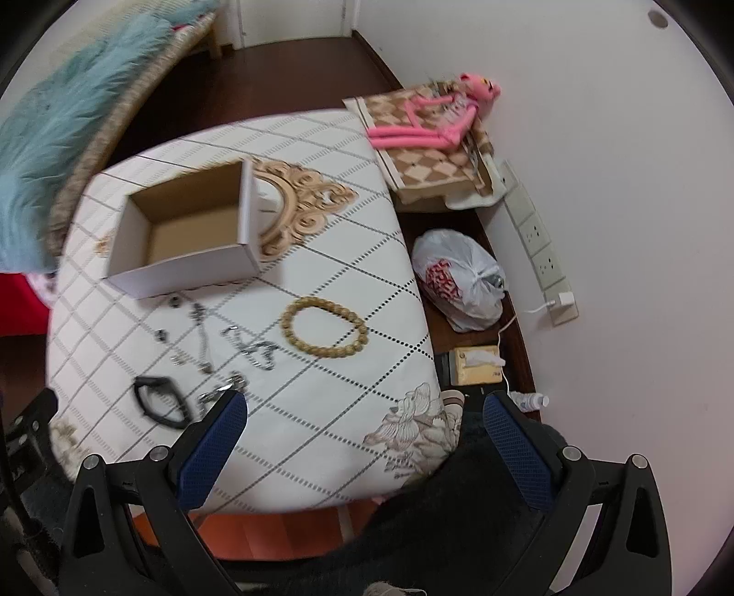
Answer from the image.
Compute the depth of the white plastic bag seen at [464, 280] in camera coordinates. Use millimetres.
Estimated at 617 millimetres.
What's the camera's distance to the power strip seen at [537, 239] (millimetres)?
Approximately 571 millimetres.
In terms of depth, which comes first from the camera: the spot at [480, 108] or the spot at [517, 451]?
Pretty sure it's the spot at [517, 451].
What depth would a depth sensor at the camera report for the pink plush toy seen at [461, 113] (millimetres)?
Close to 589 millimetres.
Quick one: the spot at [344, 234] or the spot at [530, 98], which is farther out from the camera?
I'd go with the spot at [530, 98].
Could you check if the spot at [197, 172] is closer to the camera than 640 millimetres? Answer yes or no.
Yes
